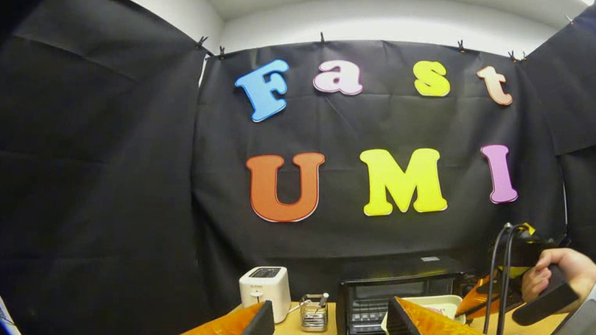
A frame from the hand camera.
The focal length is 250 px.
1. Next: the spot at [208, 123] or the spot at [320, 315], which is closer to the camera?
The spot at [320, 315].
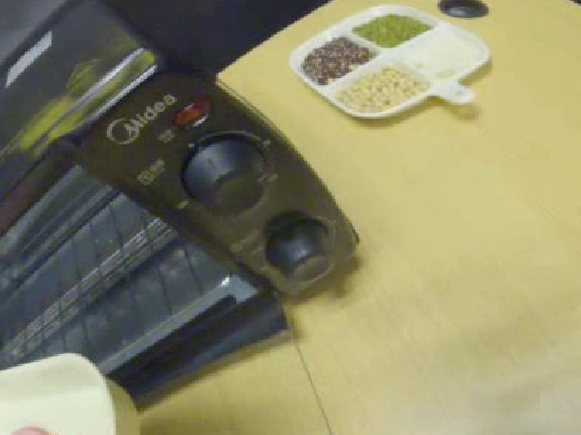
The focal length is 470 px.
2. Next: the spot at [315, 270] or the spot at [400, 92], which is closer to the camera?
The spot at [315, 270].
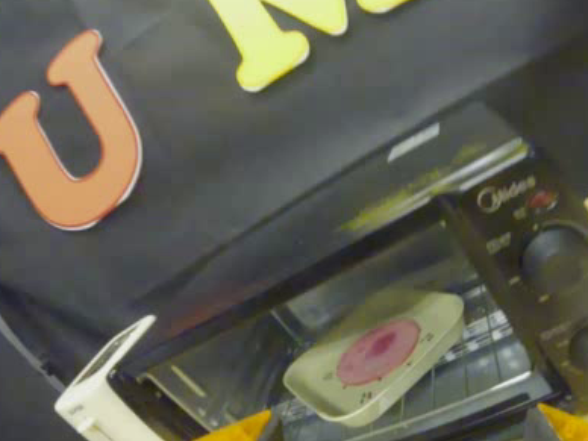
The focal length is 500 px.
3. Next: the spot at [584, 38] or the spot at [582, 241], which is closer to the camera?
The spot at [582, 241].
